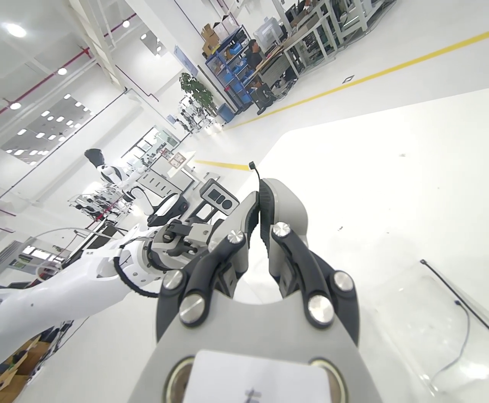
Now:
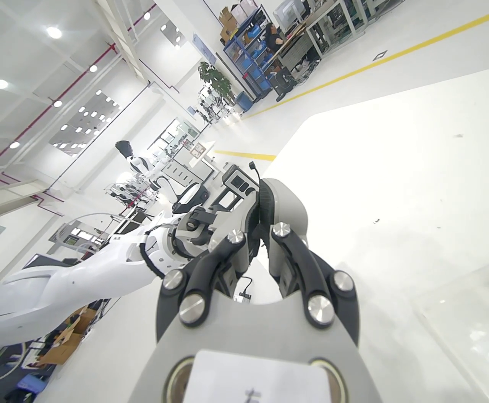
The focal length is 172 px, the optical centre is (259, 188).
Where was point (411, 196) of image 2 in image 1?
[367, 206]
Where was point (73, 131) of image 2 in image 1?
[33, 136]
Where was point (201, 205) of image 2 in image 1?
[179, 217]
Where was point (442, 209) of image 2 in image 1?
[389, 216]
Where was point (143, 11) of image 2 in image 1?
[122, 19]
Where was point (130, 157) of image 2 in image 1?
[102, 166]
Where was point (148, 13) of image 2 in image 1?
[128, 21]
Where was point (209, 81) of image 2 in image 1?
[190, 92]
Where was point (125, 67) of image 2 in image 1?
[100, 72]
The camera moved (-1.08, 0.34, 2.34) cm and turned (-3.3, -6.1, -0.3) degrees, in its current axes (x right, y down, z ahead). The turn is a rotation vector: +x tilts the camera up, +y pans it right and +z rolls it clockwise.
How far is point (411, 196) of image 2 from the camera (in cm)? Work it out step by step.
Match in image 1: (367, 206)
Lens distortion: small
Corrected for the turn = (367, 206) rotated by (3.3, 6.1, 0.3) degrees = (394, 198)
Shift in x = 394 - 411 = -17 px
Pixels from centre = 394 - 259 = 135 px
Depth = (focal length * move right - pixels from centre * move ahead) / shift = (172 * (-1.08) - 135 * 2.34) / (-17) = (-185.76 - 315.9) / (-17) = -501.66 / (-17) = 29.5 cm
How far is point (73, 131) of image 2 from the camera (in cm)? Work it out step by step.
Match in image 1: (33, 136)
Lens distortion: small
Corrected for the turn = (33, 136) rotated by (3.3, 6.1, 0.3) degrees = (74, 131)
Shift in x = 74 - 73 = 1 px, too small to triangulate
Estimated depth ≈ 538.6 cm
